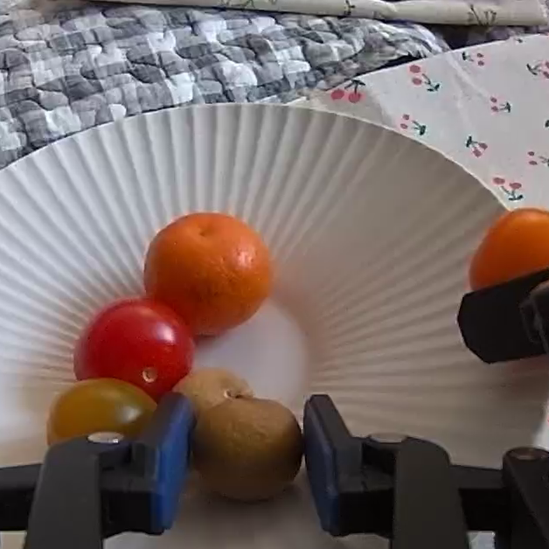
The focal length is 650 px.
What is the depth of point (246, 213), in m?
0.252
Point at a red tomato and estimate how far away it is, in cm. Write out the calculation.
Position in the image: (135, 342)
Edge pixels: (83, 332), (193, 358)
Size in pixels = sqrt((193 - 83)^2 + (358 - 332)^2) = 113 px
Real size: about 3.4 cm
Distance = focal length * real size / size in pixels = 650 * 3.4 / 113 = 19.6 cm
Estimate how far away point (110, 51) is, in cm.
32.2
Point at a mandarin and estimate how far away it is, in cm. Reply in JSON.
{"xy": [209, 272], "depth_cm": 20.4}
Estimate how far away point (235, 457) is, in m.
0.144
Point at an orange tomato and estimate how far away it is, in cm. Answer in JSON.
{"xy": [528, 247], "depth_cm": 15.1}
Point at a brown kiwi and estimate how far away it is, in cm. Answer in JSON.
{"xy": [248, 448], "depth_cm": 14.3}
